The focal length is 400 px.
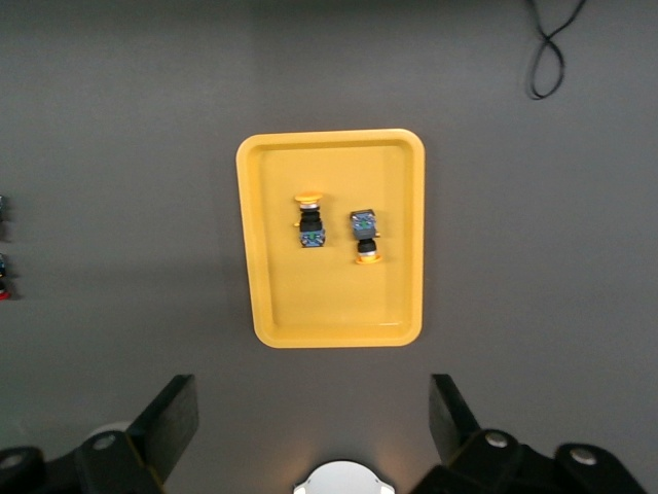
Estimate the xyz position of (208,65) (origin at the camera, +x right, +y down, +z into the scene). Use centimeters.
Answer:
(-17.7, -26.1, 56.4)

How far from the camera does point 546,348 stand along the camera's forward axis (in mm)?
655

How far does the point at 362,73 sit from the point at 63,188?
49.6 cm

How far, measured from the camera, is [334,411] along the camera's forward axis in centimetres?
70.9

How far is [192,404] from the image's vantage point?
14.8 centimetres

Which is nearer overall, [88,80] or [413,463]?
[88,80]

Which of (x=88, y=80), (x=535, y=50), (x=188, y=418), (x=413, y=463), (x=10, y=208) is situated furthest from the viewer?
(x=413, y=463)

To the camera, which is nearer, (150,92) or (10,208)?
(150,92)

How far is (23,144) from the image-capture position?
608 millimetres

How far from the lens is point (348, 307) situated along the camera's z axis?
0.655 meters

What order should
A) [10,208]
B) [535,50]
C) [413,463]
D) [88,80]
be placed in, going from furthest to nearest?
[413,463] → [10,208] → [88,80] → [535,50]

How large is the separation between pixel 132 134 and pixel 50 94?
13.0 cm

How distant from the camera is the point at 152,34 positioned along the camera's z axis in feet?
1.827

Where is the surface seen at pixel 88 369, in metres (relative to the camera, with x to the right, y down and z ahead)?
(-0.439, 0.219, 0.713)

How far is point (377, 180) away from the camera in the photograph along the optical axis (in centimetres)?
59.5

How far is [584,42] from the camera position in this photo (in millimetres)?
532

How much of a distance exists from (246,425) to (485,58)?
0.718 metres

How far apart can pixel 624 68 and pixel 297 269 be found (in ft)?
1.779

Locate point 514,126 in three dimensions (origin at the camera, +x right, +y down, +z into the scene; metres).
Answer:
(0.261, -0.175, 0.565)

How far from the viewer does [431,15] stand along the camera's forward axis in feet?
1.749

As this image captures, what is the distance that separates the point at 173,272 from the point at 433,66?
1.664ft

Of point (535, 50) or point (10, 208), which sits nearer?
point (535, 50)

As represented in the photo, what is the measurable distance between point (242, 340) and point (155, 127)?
1.202 ft
